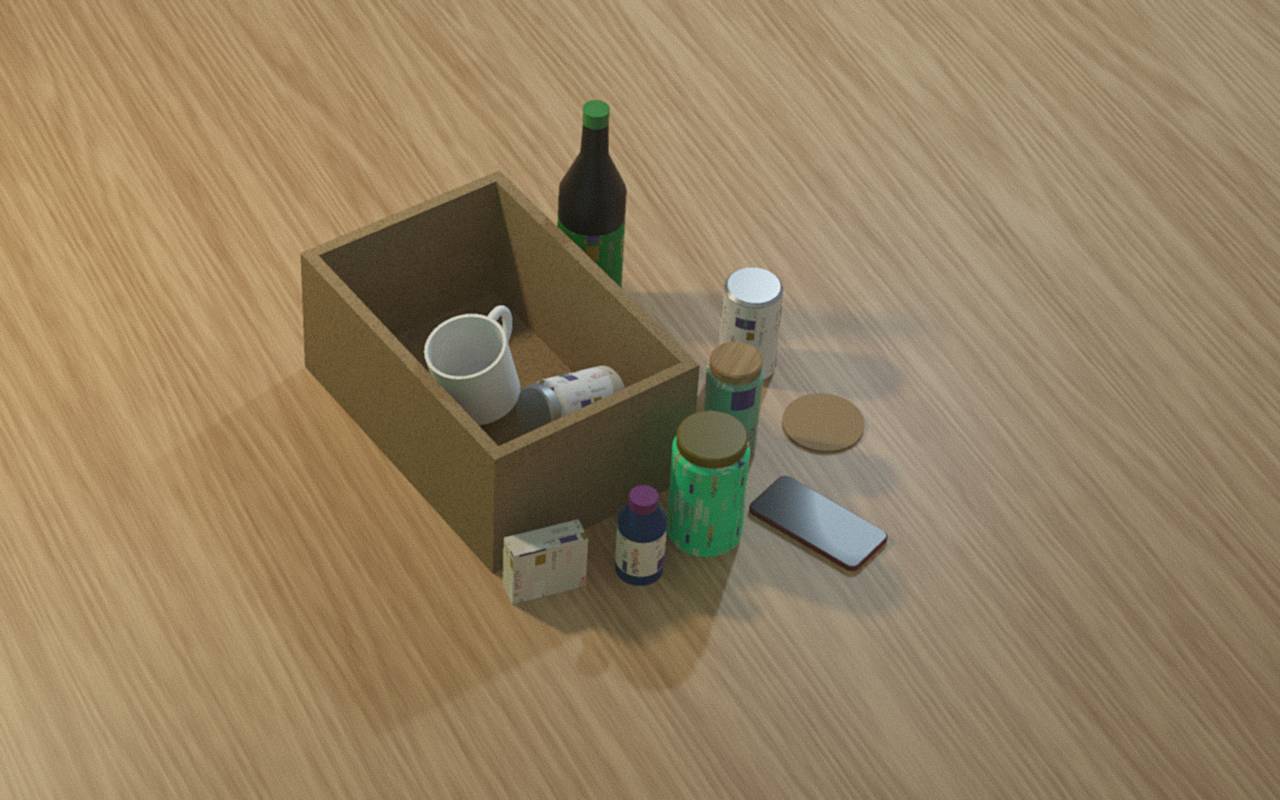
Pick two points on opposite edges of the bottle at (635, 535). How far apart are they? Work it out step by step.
Real size ≈ 5.0 cm
Opposite edges: (617, 534), (665, 537)
Size in the image = √((665 − 617)² + (537 − 534)²) = 48 px
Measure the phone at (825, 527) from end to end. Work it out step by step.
Real size ≈ 14.2 cm
Opposite edges: (763, 491), (872, 554)
Size in the image = √((872 − 763)² + (554 − 491)²) = 126 px
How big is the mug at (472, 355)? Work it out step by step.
Real size ≈ 11.8 cm
Opposite edges: (463, 315), (489, 422)
Size in the image = √((489 − 463)² + (422 − 315)²) = 110 px
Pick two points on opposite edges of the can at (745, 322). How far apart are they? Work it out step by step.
Real size ≈ 6.4 cm
Opposite edges: (721, 320), (779, 325)
Size in the image = √((779 − 721)² + (325 − 320)²) = 58 px
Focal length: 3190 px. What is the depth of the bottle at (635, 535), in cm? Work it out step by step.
Depth = focal length × real size / size in the image = 3190 × 5.0 / 48 = 332.3 cm
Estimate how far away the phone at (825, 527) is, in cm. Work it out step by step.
Depth = focal length × real size / size in the image = 3190 × 14.2 / 126 = 359.5 cm
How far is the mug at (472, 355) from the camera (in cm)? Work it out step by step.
Depth = focal length × real size / size in the image = 3190 × 11.8 / 110 = 342.2 cm
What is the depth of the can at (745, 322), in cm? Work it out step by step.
Depth = focal length × real size / size in the image = 3190 × 6.4 / 58 = 352.0 cm
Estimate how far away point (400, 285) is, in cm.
358.0
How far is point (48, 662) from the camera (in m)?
3.255
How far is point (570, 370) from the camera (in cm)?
359.8
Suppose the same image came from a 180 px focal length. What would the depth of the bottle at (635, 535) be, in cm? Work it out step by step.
Depth = focal length × real size / size in the image = 180 × 5.0 / 48 = 18.8 cm
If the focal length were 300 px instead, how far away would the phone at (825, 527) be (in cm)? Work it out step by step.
Depth = focal length × real size / size in the image = 300 × 14.2 / 126 = 33.8 cm
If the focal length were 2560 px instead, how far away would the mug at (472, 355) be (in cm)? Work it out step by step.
Depth = focal length × real size / size in the image = 2560 × 11.8 / 110 = 274.6 cm
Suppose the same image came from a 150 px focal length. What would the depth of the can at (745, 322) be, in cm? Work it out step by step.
Depth = focal length × real size / size in the image = 150 × 6.4 / 58 = 16.6 cm
